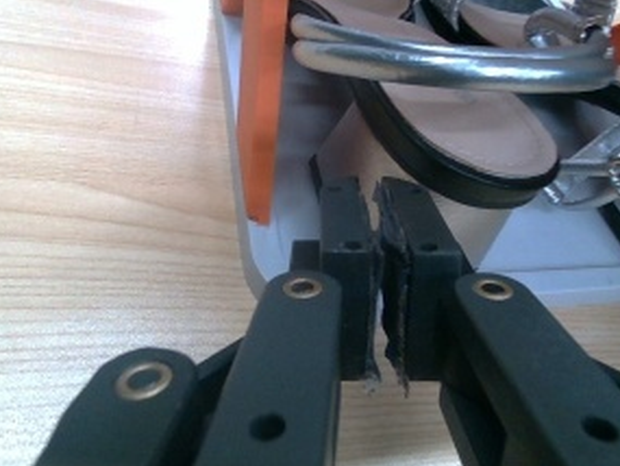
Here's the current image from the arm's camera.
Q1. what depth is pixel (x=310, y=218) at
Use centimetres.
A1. 15.5 centimetres

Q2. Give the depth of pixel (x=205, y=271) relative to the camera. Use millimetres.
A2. 146 millimetres

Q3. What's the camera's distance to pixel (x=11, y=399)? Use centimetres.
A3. 11.5 centimetres

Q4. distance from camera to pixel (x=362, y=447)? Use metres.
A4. 0.128 metres

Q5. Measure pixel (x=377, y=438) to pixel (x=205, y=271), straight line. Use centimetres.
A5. 6.9 centimetres

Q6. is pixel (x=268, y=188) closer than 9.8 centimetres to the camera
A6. no

